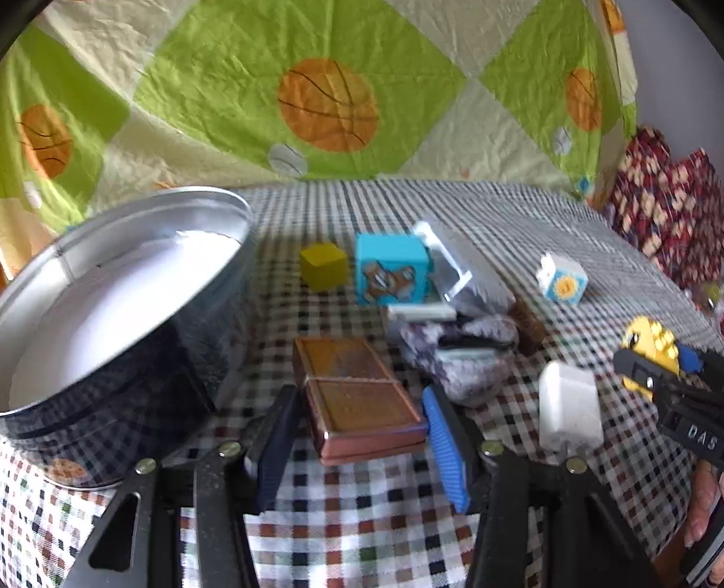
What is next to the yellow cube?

A blue block with a bear on it is next to the yellow cube.

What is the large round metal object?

It is a large metal tub.

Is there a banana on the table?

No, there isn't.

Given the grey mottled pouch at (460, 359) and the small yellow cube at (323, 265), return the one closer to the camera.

grey mottled pouch

